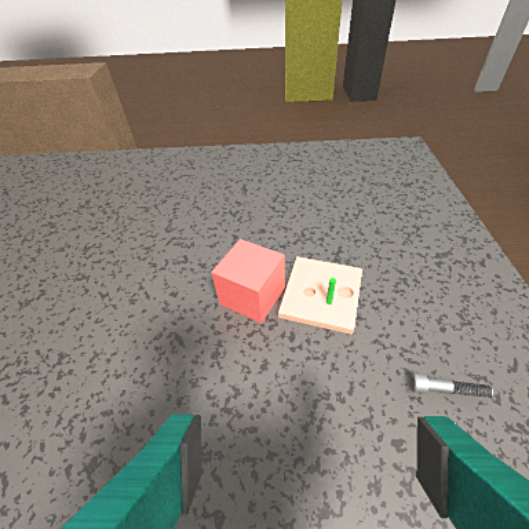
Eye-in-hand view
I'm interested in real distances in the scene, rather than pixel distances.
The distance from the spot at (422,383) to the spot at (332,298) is 10 centimetres.
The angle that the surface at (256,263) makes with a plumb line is 90 degrees.
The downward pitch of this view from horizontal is 47 degrees.
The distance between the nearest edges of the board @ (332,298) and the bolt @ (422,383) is 6 centimetres.
